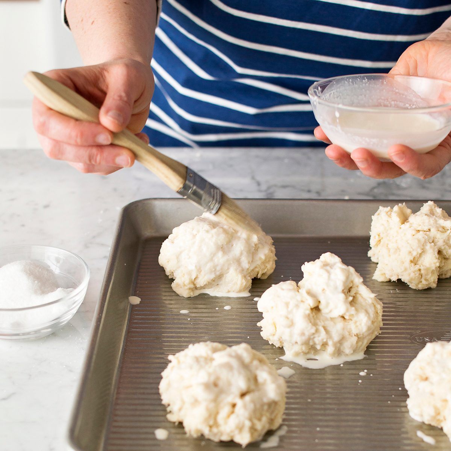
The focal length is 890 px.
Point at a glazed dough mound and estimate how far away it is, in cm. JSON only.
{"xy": [223, 392], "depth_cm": 55.5}
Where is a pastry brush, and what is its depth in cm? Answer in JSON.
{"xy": [144, 155], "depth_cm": 61.6}
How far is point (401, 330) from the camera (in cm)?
66.1
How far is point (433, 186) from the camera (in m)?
0.883
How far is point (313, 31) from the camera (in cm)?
84.7
